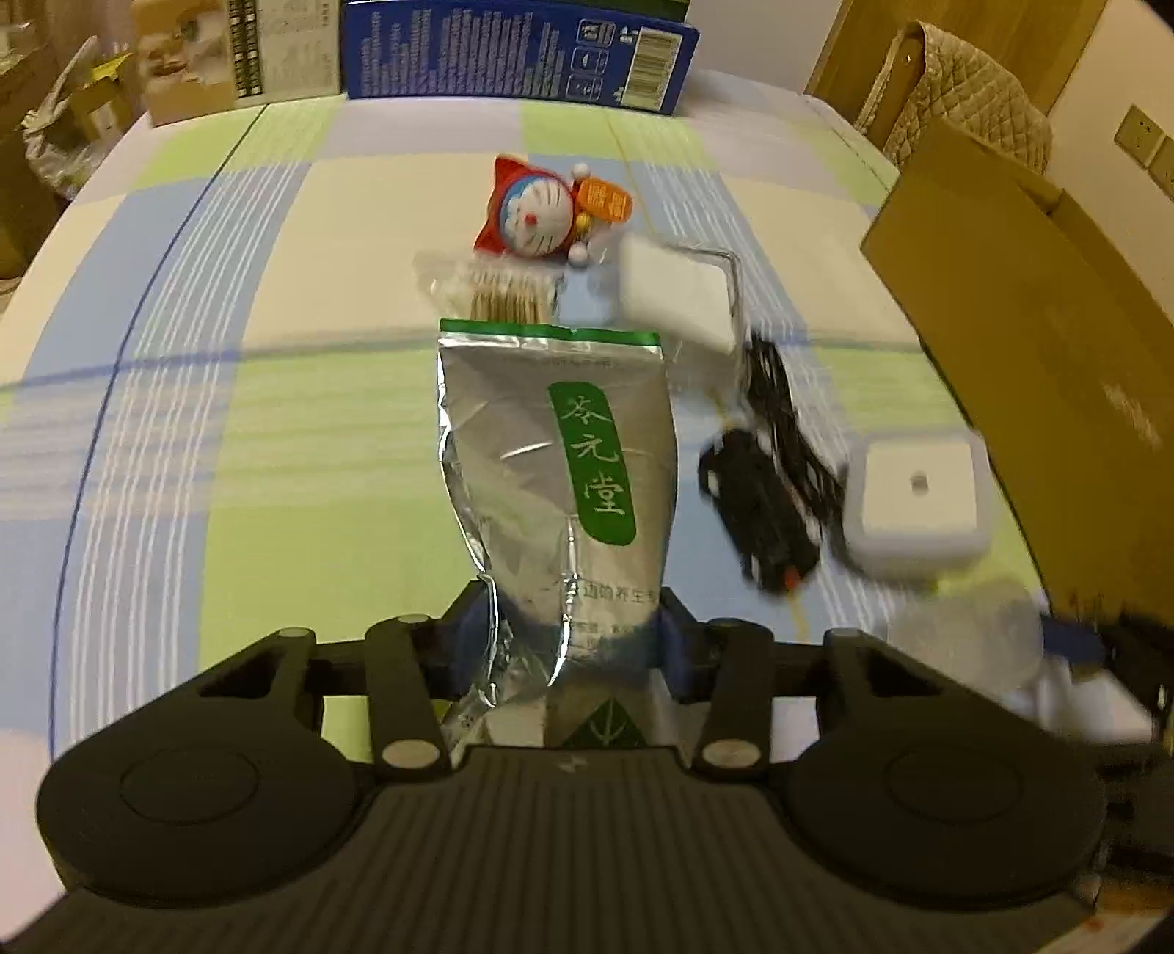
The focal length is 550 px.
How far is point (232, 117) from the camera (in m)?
0.317
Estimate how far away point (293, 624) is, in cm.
16.2
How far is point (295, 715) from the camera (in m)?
0.066
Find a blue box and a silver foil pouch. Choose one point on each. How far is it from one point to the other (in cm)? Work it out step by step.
Blue box: pixel (401, 48), depth ~ 31.7 cm
Silver foil pouch: pixel (556, 422), depth ~ 15.0 cm
Gap across the image ~ 33.6 cm
Depth gap = 31.7 - 15.0 = 16.7 cm
Distance = sqrt(gap across the image**2 + depth gap**2) = sqrt(33.6**2 + 16.7**2) = 37.5 cm
